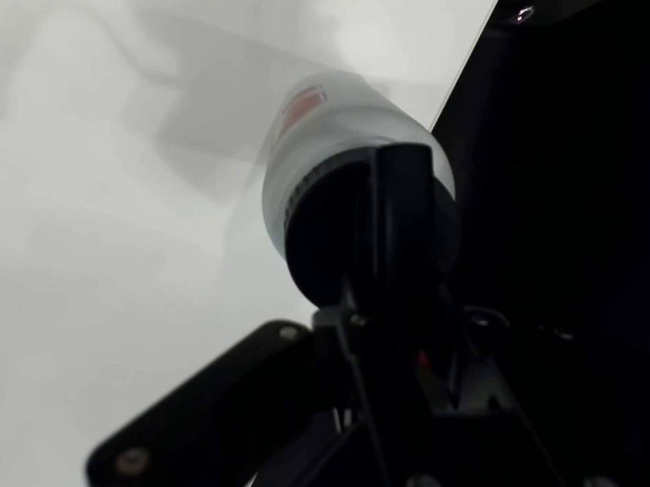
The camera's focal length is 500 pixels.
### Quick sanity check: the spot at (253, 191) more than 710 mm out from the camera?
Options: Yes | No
No

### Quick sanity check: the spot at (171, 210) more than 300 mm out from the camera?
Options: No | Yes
Yes

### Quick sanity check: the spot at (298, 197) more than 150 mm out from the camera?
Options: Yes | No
Yes

